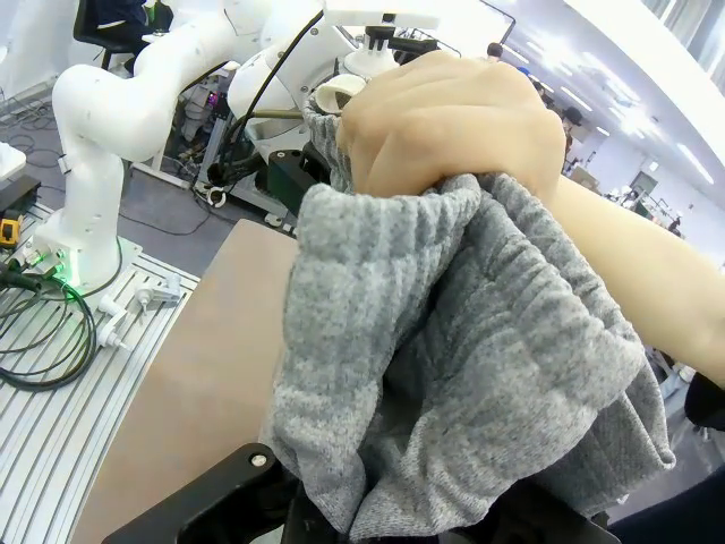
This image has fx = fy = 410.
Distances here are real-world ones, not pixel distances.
(1) Measure pixel (x=615, y=192) to pixel (x=645, y=43), straight line.
Solution: roughly 317 centimetres
(2) Measure pixel (x=603, y=24) to pixel (x=45, y=153), straight line.
Solution: roughly 430 centimetres
(3) Measure pixel (x=86, y=390) to pixel (x=684, y=379), straight line.
Solution: roughly 359 centimetres
(4) What's the extra depth of pixel (x=45, y=153) beyond pixel (x=86, y=390)?
Solution: roughly 138 centimetres
(5) What's the depth to pixel (x=603, y=24)?
Solution: roughly 258 centimetres
(6) Depth of pixel (x=104, y=528) from the viewer?
Solution: roughly 31 centimetres
(7) Between pixel (x=645, y=43) and pixel (x=615, y=192), what's closest to the camera?
Solution: pixel (x=645, y=43)
(8) Quick one: depth of pixel (x=684, y=379)?
Solution: roughly 246 centimetres
